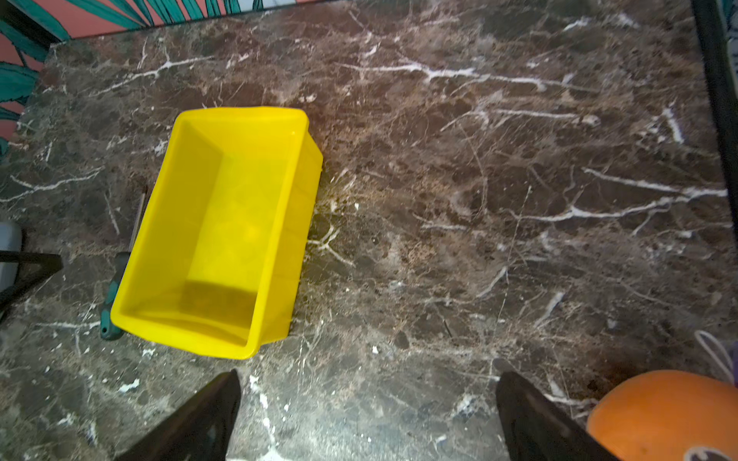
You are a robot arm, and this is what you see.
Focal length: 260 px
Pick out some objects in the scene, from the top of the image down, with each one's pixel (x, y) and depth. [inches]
yellow plastic bin: [213, 268], 13.2 in
green screwdriver: [108, 331], 12.8 in

